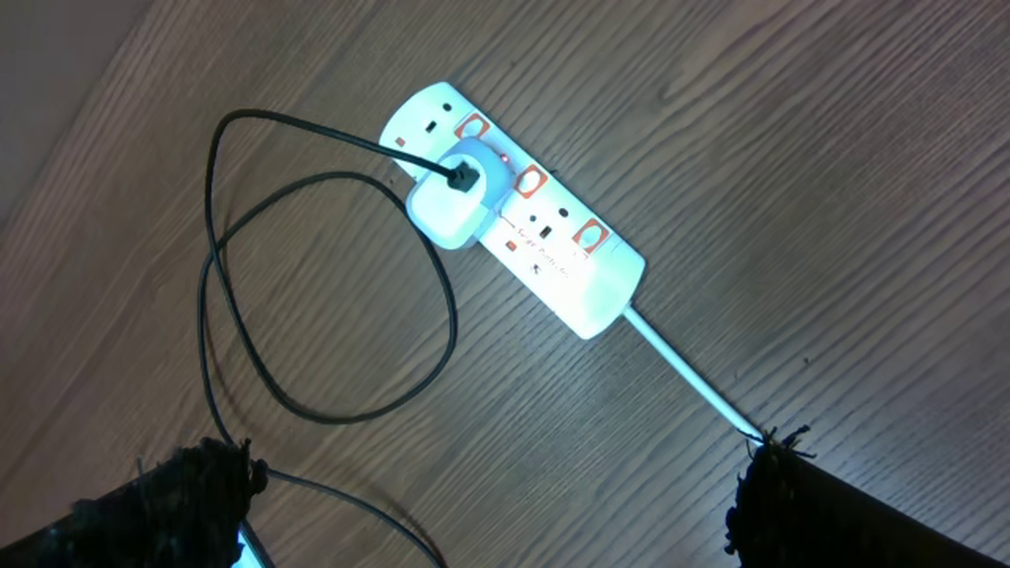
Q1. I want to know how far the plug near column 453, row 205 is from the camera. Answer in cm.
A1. 31.8

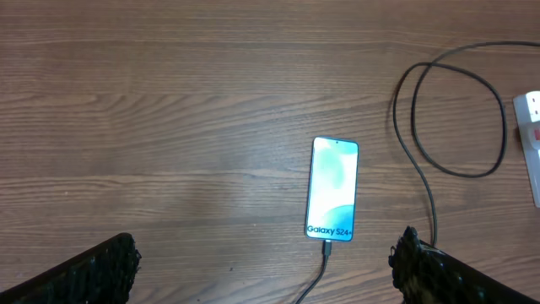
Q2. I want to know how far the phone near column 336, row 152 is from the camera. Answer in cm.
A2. 44.1

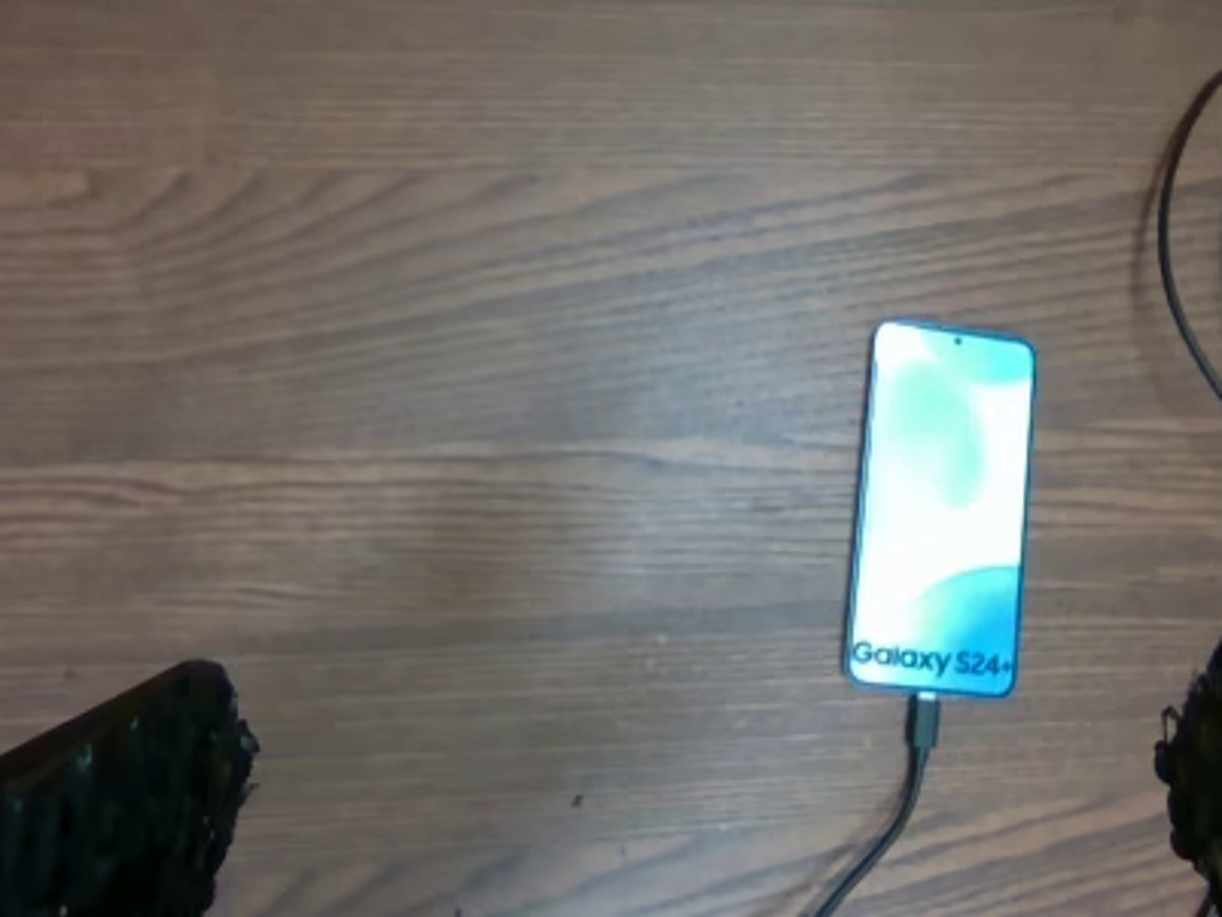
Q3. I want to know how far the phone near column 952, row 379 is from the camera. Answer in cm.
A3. 44.3

